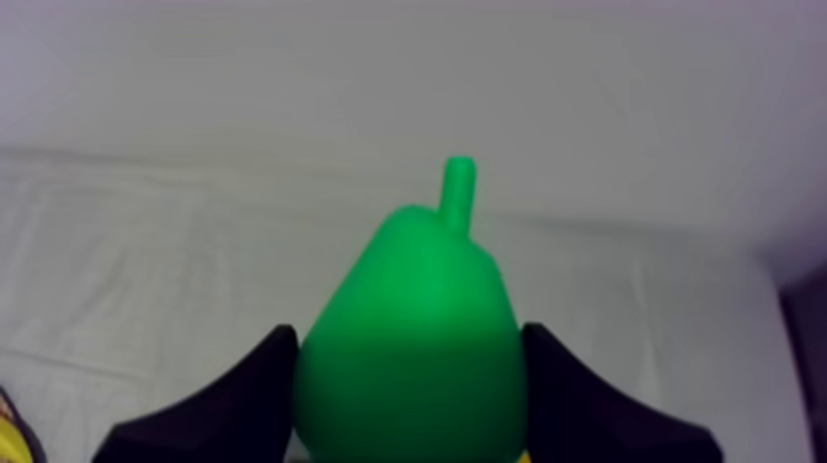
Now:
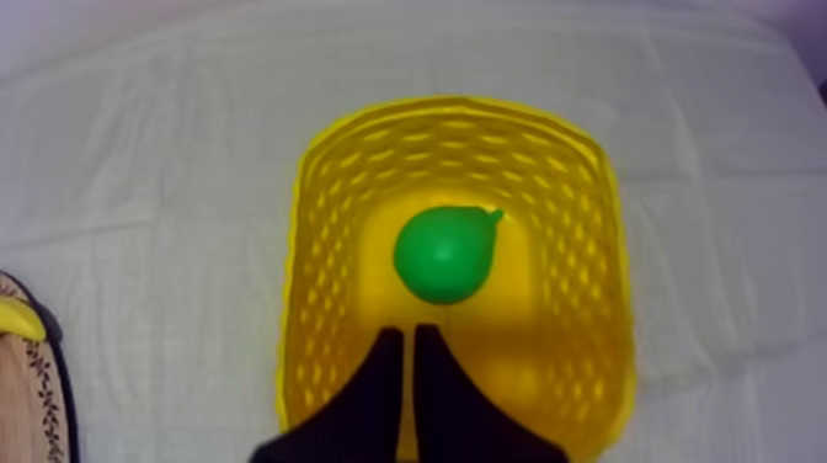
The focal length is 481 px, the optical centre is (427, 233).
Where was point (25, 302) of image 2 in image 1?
[12, 422]
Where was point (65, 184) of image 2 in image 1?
[58, 305]
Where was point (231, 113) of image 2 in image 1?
[235, 289]
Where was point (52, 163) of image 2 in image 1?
[45, 274]
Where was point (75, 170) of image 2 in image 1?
[69, 294]
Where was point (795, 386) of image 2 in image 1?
out of view
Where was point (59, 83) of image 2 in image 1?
[61, 180]
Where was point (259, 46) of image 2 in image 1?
[270, 216]
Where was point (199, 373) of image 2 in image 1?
out of view
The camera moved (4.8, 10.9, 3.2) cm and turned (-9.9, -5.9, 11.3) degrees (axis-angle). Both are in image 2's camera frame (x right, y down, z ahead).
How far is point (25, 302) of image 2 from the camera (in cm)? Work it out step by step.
In image 1: (12, 422)
Lens distortion: too large to triangulate
Estimated depth ≈ 28.4 cm
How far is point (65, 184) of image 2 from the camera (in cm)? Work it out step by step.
In image 1: (58, 305)
Lens distortion: too large to triangulate
Estimated depth ≈ 34.5 cm
